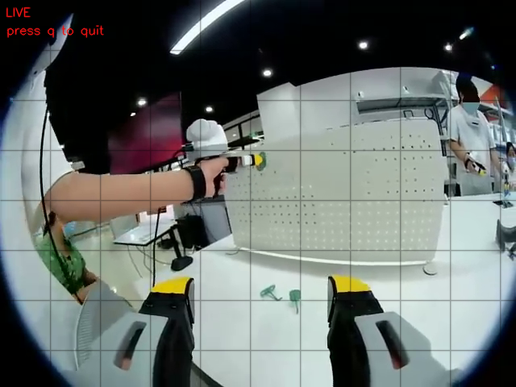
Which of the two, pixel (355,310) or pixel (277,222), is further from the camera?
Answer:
pixel (277,222)
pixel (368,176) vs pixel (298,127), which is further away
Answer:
pixel (298,127)
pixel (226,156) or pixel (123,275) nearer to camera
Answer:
pixel (226,156)
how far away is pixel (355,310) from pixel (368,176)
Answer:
approx. 37.2 cm
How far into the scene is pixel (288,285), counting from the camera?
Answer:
approx. 39.8 cm
